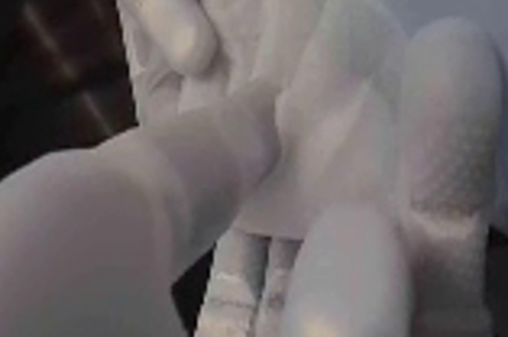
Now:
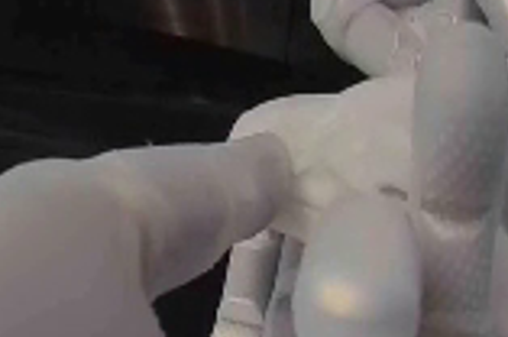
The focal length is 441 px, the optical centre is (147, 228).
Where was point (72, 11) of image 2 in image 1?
out of view
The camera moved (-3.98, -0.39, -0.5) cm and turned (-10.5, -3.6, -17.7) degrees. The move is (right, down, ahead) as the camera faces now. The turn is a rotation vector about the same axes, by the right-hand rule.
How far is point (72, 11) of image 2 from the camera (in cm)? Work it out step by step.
In image 1: out of view, so can't triangulate
Estimated depth ~ 125.6 cm
